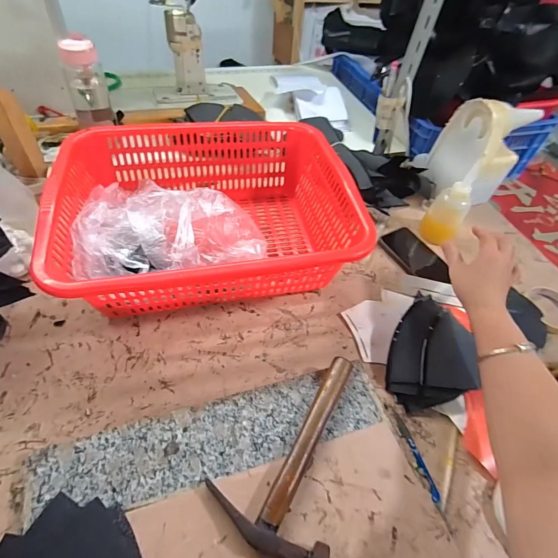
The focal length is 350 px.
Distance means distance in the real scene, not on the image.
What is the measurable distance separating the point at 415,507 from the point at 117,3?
4.762 feet

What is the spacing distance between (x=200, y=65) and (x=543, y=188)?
85.11 inches

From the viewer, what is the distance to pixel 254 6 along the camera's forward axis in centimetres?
181.0

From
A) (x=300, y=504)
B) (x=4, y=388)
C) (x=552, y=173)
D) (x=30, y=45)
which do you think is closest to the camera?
(x=300, y=504)

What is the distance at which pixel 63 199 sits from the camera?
0.473 meters

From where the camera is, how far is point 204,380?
0.465 metres

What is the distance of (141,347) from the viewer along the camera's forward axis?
19.16 inches

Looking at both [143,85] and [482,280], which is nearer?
[482,280]

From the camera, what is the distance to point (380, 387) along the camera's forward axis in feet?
1.560

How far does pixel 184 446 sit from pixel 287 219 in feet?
1.374

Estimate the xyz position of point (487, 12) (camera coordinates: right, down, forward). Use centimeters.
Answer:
(46.1, -59.1, 75.6)

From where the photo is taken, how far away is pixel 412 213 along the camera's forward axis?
705 millimetres

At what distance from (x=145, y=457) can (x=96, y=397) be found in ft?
0.357

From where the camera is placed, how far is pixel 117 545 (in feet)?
1.095

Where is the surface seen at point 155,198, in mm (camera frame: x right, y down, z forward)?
(-184, -120, 519)

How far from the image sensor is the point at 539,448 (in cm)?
30.6

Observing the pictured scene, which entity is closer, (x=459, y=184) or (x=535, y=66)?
(x=459, y=184)

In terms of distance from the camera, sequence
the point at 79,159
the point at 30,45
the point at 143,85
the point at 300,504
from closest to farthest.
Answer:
the point at 300,504 → the point at 79,159 → the point at 30,45 → the point at 143,85

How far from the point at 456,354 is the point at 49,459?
0.506 meters

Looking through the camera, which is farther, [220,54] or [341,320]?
[220,54]

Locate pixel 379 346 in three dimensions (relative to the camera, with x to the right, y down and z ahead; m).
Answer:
(0.147, 0.098, 0.512)

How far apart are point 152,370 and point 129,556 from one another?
19.4cm

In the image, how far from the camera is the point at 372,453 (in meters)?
0.408
